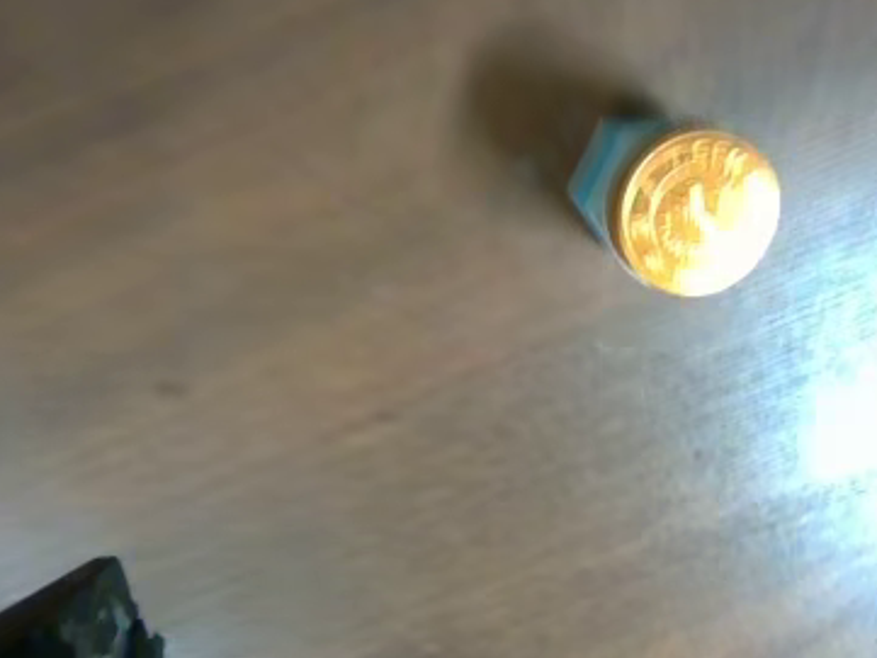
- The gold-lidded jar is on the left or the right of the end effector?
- Right.
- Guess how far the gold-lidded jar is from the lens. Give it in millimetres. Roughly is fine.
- 180 mm.
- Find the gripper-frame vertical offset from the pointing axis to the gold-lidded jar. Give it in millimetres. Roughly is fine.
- Up: 22 mm.
